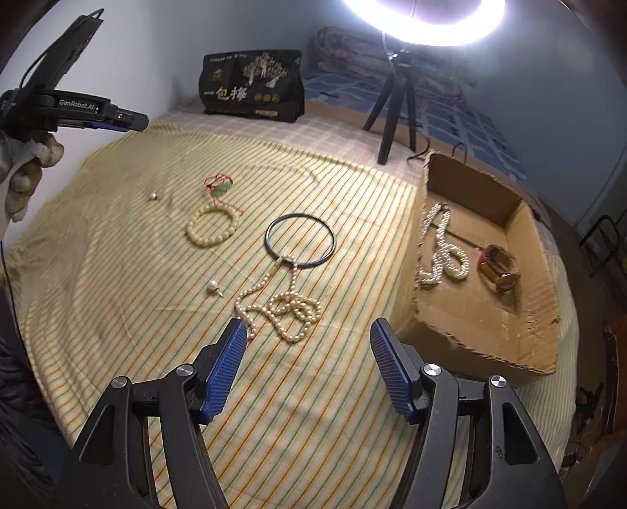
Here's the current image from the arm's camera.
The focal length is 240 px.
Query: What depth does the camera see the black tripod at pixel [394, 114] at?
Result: 12.4 in.
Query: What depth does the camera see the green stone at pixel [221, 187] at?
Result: 11.1 in.
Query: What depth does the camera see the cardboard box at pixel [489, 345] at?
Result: 6.9 in.
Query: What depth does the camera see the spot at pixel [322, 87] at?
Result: 26.3 in.
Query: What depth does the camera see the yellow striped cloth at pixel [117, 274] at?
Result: 7.9 in.
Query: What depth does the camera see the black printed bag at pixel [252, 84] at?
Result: 15.0 in.
